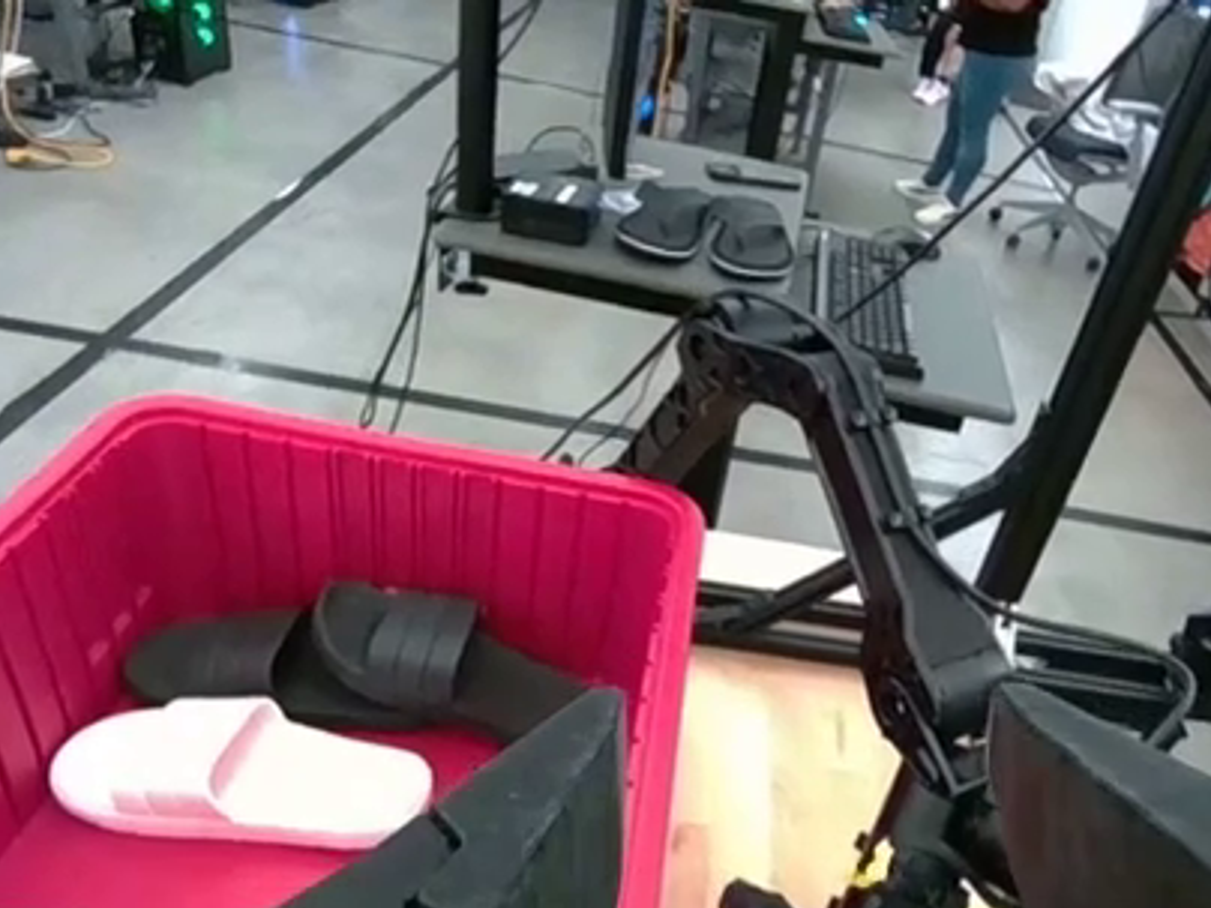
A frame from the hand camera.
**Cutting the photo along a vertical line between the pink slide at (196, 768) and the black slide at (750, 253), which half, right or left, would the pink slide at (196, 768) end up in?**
left

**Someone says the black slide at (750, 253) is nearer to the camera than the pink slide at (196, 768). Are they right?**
no

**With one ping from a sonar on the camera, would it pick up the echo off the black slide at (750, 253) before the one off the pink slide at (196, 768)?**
no

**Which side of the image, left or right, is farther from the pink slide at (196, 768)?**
right

